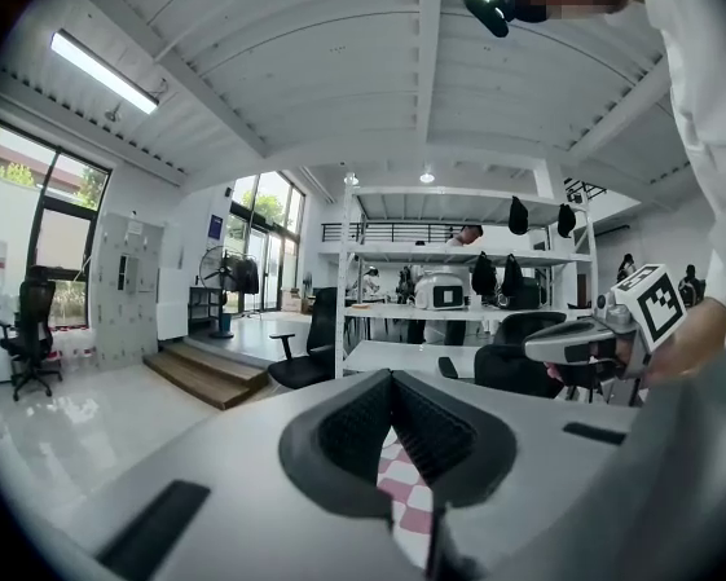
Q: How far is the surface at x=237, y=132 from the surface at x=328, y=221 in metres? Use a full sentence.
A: Measured in 3D, the distance from the surface at x=237, y=132 to the surface at x=328, y=221 is 5.83 m.
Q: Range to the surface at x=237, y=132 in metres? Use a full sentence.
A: The camera sees the surface at x=237, y=132 at a depth of 1.48 m.
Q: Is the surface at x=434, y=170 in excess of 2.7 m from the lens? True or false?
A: true
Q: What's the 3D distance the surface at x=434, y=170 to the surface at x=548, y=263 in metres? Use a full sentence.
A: A string stretched from the surface at x=434, y=170 to the surface at x=548, y=263 would measure 5.69 m.
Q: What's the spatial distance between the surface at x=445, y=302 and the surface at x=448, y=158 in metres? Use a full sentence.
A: A string stretched from the surface at x=445, y=302 to the surface at x=448, y=158 would measure 1.58 m.
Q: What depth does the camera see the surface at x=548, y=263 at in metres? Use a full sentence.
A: In camera coordinates, the surface at x=548, y=263 has a depth of 1.19 m.
